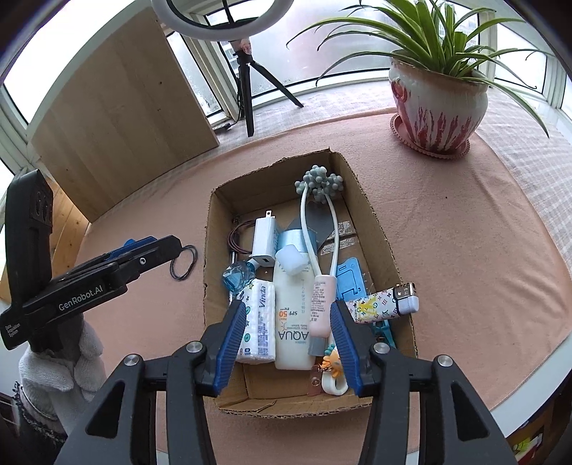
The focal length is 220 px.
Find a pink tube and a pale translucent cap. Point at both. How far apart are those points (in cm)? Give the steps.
Pink tube: pixel (320, 304), depth ≈ 18.0 cm
Pale translucent cap: pixel (291, 259), depth ≈ 20.8 cm
Offset in the image plane ≈ 4.3 cm
Depth offset = 20.8 - 18.0 = 2.8 cm
Straight-line distance = √(offset in the image plane² + depth offset²) = √(4.3² + 2.8²) = 5.1 cm
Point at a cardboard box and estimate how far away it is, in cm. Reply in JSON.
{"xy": [384, 243], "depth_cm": 17.4}
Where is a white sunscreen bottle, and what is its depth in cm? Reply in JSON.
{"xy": [291, 322], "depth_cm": 19.0}
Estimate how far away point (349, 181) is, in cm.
22.9
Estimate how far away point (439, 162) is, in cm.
26.4
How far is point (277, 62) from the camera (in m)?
0.410
